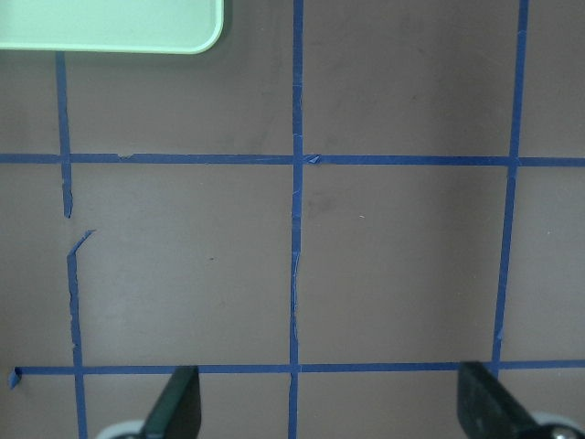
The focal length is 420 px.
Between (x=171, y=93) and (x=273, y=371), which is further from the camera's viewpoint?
(x=273, y=371)

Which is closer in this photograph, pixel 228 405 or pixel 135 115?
pixel 135 115

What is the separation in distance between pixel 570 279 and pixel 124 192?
51.5 centimetres

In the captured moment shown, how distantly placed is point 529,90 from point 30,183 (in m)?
0.55

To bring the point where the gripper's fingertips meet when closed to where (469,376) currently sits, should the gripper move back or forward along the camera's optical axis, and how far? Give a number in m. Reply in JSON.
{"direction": "back", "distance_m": 0.025}

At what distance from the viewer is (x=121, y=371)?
0.48 meters

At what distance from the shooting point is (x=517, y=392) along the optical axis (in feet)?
1.67

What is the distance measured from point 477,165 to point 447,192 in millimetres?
44

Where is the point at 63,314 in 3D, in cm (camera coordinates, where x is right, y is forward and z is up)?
(-25.6, 47.0, -10.3)

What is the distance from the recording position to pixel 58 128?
44.2cm

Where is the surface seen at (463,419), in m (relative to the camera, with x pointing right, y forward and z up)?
(0.056, 0.140, -0.066)

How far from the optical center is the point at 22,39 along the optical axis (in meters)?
0.43

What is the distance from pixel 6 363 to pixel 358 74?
50.4 cm

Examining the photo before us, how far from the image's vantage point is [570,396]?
514mm

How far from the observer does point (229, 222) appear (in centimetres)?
46.5

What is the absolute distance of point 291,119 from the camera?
0.45 m

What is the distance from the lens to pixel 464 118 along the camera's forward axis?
461mm

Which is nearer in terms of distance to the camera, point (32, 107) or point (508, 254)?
point (32, 107)

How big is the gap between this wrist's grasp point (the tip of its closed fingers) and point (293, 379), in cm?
35.8

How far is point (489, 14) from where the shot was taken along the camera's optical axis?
0.45 metres

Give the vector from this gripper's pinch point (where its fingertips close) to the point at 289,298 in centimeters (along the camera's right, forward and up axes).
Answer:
(-1.7, 32.0, -3.0)

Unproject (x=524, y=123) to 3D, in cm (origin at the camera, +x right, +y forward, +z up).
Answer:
(25.3, 46.4, 10.8)

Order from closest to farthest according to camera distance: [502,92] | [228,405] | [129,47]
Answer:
[129,47] → [502,92] → [228,405]

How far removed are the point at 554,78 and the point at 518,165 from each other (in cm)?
9.9

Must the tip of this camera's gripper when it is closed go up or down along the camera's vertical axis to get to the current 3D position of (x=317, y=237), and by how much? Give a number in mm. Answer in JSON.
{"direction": "up", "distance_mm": 40}

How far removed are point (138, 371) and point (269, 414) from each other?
159 mm

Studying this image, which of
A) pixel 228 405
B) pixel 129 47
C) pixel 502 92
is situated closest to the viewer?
pixel 129 47
